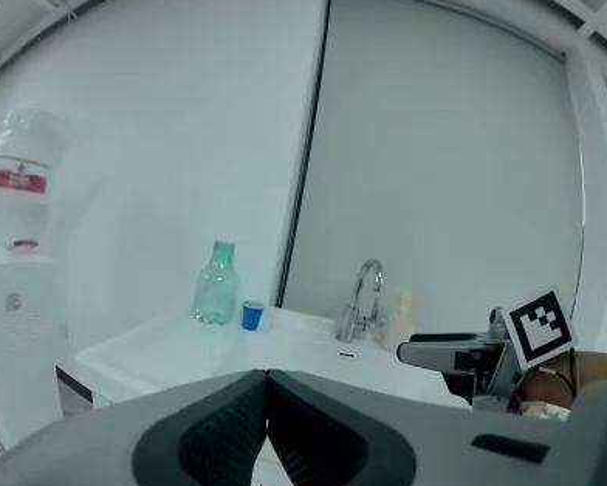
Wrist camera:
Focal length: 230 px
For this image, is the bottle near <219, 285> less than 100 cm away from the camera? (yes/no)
yes

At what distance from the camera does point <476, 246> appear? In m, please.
0.875 m

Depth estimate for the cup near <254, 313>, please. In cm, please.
65.0 cm

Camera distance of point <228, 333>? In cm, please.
58.0 cm

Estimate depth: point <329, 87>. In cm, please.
94.6 cm

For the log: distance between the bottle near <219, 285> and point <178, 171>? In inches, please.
20.0 in

